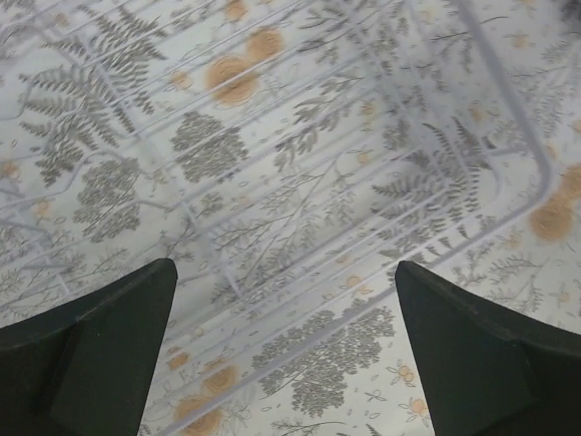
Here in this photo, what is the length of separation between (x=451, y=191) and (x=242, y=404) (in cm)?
26.3

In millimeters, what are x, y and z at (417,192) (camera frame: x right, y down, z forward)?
(112, -22, 348)

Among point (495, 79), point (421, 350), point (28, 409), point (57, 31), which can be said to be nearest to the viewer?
point (28, 409)

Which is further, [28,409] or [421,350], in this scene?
[421,350]

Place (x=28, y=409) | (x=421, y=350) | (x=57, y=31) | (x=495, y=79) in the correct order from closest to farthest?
(x=28, y=409) → (x=421, y=350) → (x=57, y=31) → (x=495, y=79)

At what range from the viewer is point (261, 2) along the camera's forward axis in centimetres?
32.4

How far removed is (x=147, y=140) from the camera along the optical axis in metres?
0.319

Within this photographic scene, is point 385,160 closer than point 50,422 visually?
No

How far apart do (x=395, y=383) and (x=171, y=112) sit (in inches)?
11.91

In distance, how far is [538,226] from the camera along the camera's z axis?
14.28 inches

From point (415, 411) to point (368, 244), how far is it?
163 mm

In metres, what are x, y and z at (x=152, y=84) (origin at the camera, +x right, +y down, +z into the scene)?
(-0.112, -0.108, 0.317)

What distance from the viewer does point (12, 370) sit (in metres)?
0.062

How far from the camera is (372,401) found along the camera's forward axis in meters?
0.353

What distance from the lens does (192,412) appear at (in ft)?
1.101

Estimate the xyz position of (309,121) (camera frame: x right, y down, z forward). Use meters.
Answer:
(0.016, -0.081, 0.333)

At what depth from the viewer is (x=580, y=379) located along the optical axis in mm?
56

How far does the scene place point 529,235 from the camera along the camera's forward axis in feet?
1.189

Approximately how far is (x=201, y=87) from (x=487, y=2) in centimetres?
26.2

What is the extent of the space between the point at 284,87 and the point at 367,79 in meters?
0.071

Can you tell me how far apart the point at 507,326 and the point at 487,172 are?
307mm

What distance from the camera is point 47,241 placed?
31.4cm
